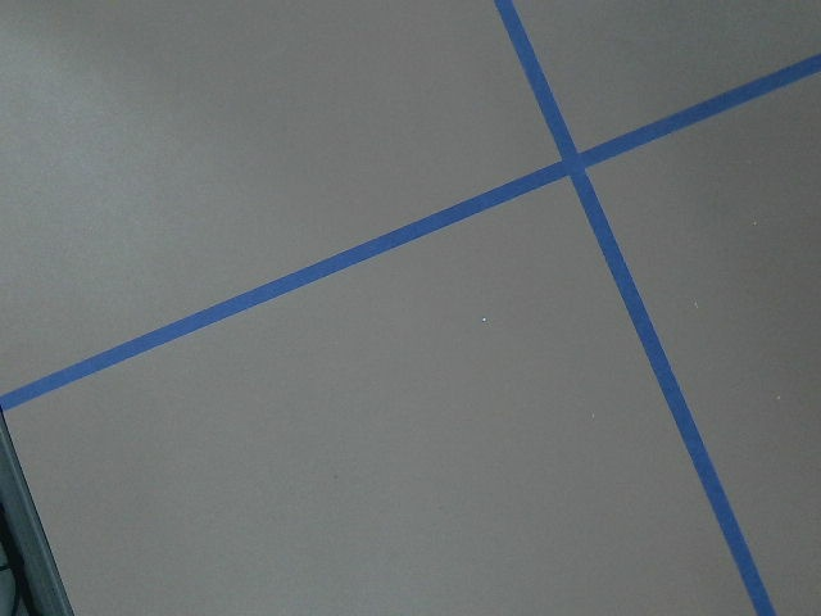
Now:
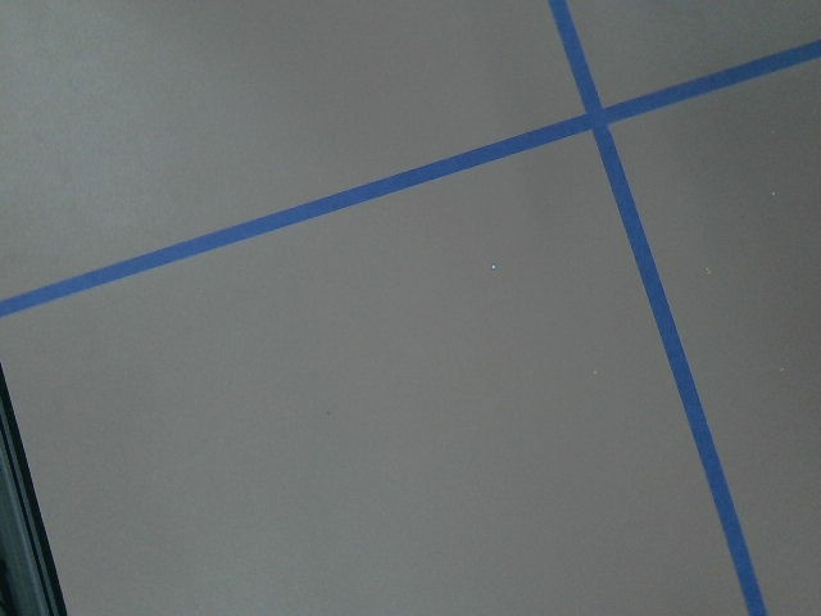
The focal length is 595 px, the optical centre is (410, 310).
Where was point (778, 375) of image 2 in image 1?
[775, 403]
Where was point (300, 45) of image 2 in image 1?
[276, 118]
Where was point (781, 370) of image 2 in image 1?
[779, 397]
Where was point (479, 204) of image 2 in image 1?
[464, 258]
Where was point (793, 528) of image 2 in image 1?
[804, 553]
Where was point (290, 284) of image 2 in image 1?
[287, 352]
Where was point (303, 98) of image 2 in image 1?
[283, 169]
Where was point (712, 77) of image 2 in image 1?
[684, 112]
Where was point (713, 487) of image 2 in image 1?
[721, 518]
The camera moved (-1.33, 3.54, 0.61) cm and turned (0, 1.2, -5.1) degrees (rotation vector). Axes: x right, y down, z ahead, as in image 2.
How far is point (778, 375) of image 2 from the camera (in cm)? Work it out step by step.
Match in image 1: (775, 403)
Lens distortion: small
With the camera's turn undone = (775, 403) rotated by (0, -1.2, 5.1) degrees = (749, 433)
Parallax in y = 433 − 375 = 58 px
Pixels from centre = 433 − 310 = 123 px
Depth = (focal length × move down − pixels from centre × move ahead) / parallax = (595 × 3.54 − 123 × 0.61) / 58 = (2106.3 − 75.03) / 58 = 2031.27 / 58 = 35.0 cm
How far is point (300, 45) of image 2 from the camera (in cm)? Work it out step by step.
Match in image 1: (276, 118)
Lens distortion: small
With the camera's turn undone = (276, 118) rotated by (0, -1.2, 5.1) degrees = (281, 105)
Parallax in y = 105 − 45 = 60 px
Pixels from centre = 105 − 310 = -205 px
Depth = (focal length × move down − pixels from centre × move ahead) / parallax = (595 × 3.54 − (-205) × 0.61) / 60 = (2106.3 − (-125.05)) / 60 = 2231.35 / 60 = 37.2 cm
